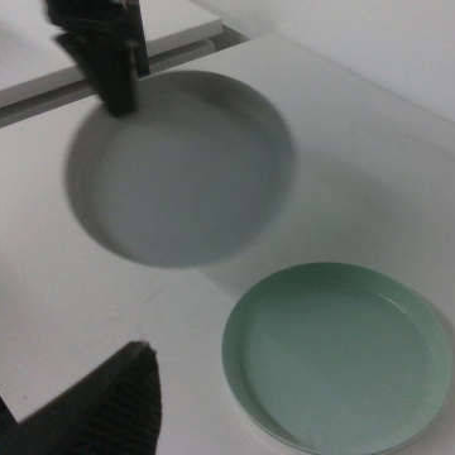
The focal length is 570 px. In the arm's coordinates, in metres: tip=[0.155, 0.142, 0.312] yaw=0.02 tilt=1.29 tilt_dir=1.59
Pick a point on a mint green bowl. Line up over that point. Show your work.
Mint green bowl: pixel (339, 359)
Spot straight below the gripper: below the picture
Offset right in the picture: about 0.029 m
Offset up in the picture: about 0.234 m
Picture right, in the arm's axes = (cos(yaw), sin(yaw)) = (cos(0.02), sin(0.02)) = (1.000, 0.020)
Picture up, in the arm's axes = (-sin(yaw), cos(yaw)) = (-0.020, 1.000)
Move = offset right * picture right + offset up * picture up = 0.029 * (1.000, 0.020) + 0.234 * (-0.020, 1.000) = (0.024, 0.235) m
New position = tip + move = (0.155, 0.142) + (0.024, 0.235) = (0.179, 0.377) m
Length of the move = sqrt(0.024^2 + 0.235^2) = 0.236 m
Lined up before the move (within 0.02 m)? 0.236 >= 0.02, so no
